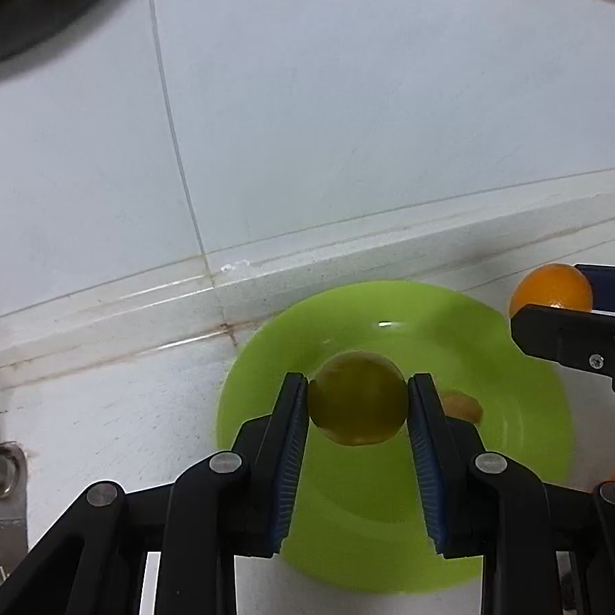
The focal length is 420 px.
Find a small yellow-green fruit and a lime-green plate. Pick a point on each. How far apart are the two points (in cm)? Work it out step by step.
Small yellow-green fruit: pixel (356, 396), depth ≈ 10.7 cm
Lime-green plate: pixel (362, 538), depth ≈ 18.9 cm
Difference in the image plane ≈ 10.5 cm
Depth difference = 18.9 - 10.7 = 8.2 cm
Total distance = √(difference in the image plane² + depth difference²) = √(10.5² + 8.2²) = 13.3 cm
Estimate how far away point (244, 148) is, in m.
0.239
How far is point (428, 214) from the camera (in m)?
0.332
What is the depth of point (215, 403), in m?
0.261
